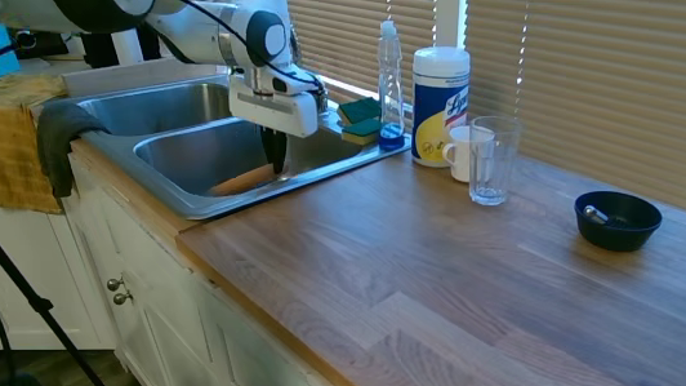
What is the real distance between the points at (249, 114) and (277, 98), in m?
0.101
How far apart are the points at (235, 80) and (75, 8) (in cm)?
57.4
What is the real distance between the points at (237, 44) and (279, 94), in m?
0.134
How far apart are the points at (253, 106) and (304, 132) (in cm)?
13.1
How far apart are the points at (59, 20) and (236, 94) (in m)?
0.563
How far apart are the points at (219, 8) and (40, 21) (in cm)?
39.0
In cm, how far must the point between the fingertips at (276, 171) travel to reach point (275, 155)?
4.2
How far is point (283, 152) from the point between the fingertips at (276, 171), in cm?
4.4
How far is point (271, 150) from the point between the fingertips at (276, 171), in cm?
4.7
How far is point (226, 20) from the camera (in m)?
0.768
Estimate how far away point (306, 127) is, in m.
0.913
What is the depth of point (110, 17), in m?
0.415
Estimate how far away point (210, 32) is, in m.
0.775
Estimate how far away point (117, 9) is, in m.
0.415
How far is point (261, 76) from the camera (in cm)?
88.7
